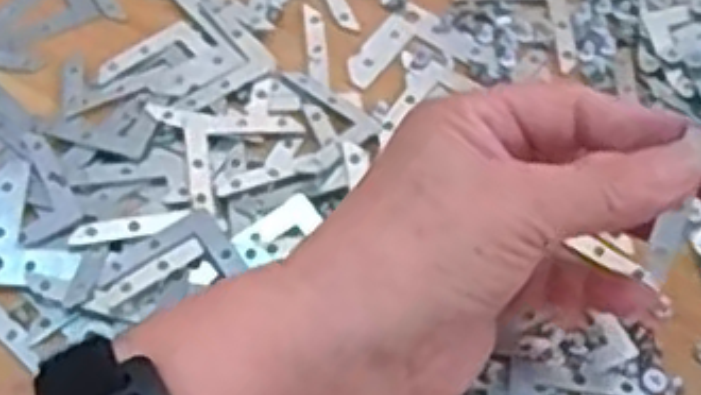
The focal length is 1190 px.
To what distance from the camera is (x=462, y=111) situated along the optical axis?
1.077ft

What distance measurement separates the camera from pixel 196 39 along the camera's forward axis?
1.443ft

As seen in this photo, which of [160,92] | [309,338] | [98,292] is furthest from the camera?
[160,92]

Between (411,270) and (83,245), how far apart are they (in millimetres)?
134

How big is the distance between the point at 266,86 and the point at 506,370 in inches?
5.32

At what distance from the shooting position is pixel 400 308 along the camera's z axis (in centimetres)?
29.4

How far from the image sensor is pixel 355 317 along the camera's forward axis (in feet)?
0.961

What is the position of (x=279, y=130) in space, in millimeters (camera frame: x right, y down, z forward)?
(-25, -24, 420)

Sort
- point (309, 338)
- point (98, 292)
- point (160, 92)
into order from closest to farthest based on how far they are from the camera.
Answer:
point (309, 338) → point (98, 292) → point (160, 92)

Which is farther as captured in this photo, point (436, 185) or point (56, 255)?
point (56, 255)

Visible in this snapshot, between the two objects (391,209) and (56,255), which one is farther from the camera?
(56,255)

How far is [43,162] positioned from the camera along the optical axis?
402 millimetres

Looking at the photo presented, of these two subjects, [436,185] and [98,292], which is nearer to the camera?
[436,185]

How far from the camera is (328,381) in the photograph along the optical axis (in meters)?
0.294

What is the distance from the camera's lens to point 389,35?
0.450 m

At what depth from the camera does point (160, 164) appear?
0.405 metres

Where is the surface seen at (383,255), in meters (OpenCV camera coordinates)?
(0.008, 0.014, 0.296)

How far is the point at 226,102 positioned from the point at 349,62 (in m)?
0.050

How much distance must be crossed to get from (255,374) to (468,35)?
0.674 ft

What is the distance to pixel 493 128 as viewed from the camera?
32.6 cm

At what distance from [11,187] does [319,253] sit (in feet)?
0.469

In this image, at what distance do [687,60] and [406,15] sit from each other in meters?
0.103

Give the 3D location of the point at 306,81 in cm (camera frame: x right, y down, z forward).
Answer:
(-1.6, -4.2, 43.4)
